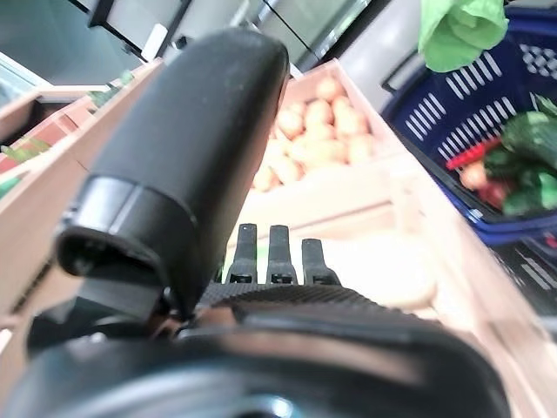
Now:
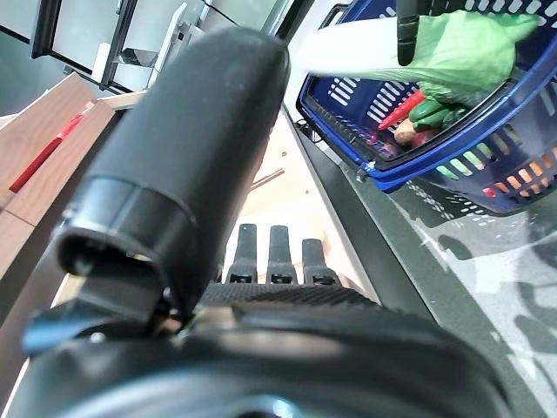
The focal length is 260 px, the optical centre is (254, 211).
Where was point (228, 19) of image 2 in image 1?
[286, 25]
